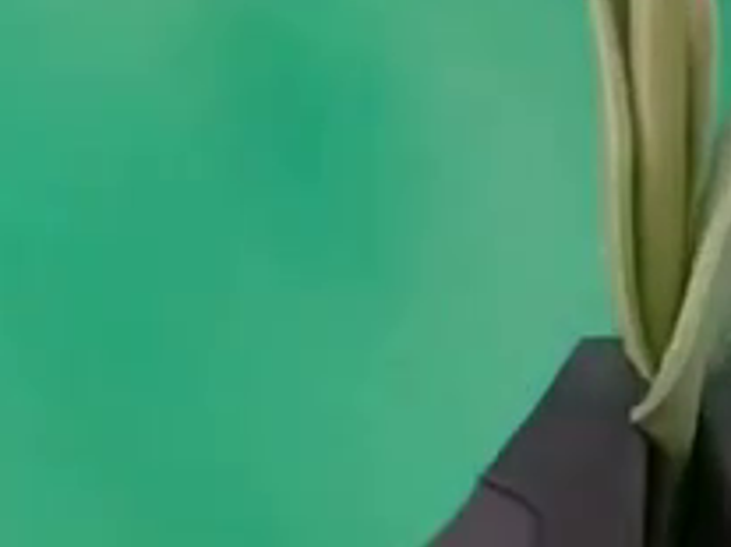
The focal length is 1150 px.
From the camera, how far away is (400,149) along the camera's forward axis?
360 mm

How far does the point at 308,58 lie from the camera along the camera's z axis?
0.384 m

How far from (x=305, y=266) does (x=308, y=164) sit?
3.6 centimetres

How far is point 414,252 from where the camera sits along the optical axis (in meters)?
0.343

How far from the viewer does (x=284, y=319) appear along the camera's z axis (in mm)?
344

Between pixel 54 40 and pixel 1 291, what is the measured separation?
0.314 feet

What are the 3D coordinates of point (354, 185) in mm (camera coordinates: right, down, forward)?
(-2, -28, 358)

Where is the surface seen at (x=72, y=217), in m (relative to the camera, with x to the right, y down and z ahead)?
(-0.090, -0.019, 0.378)

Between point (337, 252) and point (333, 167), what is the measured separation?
0.030 metres

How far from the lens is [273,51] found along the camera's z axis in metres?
0.388

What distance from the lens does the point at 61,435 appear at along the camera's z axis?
1.130ft

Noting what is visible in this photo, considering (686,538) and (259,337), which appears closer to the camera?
(686,538)

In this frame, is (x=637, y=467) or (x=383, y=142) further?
(x=383, y=142)

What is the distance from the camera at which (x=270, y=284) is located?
0.350m

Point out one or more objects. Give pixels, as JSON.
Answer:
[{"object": "tulip", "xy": [655, 89]}]

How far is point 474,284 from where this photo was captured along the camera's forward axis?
1.094ft

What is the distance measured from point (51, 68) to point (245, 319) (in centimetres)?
12.6
